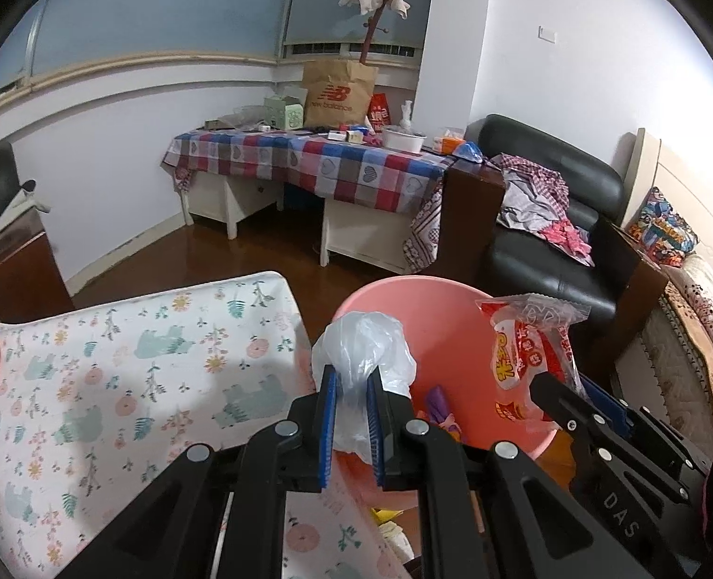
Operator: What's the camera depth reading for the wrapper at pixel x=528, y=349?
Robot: 134 mm.
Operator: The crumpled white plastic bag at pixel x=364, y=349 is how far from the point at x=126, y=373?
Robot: Straight line: 241 mm.
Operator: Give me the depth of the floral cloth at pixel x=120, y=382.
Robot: Approximately 191 mm.
